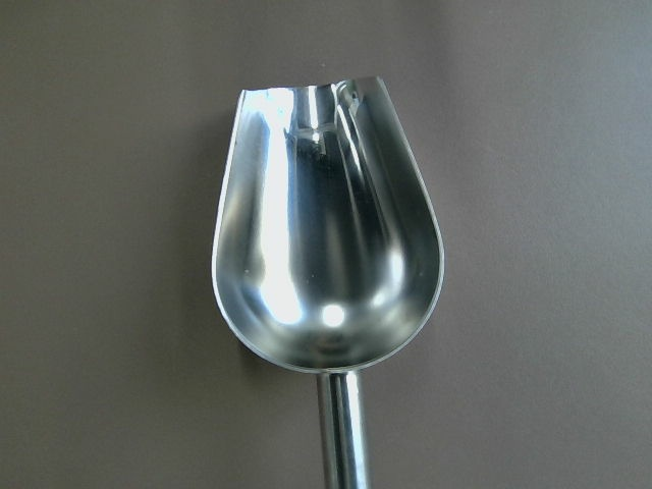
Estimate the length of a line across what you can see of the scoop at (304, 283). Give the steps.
Real size ≈ 9.8 cm
Opposite edges: (213, 283), (441, 283)
Apparent size = 441 − 213 = 228 px
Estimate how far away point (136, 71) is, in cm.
25.9
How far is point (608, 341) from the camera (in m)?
0.231
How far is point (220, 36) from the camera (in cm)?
25.9
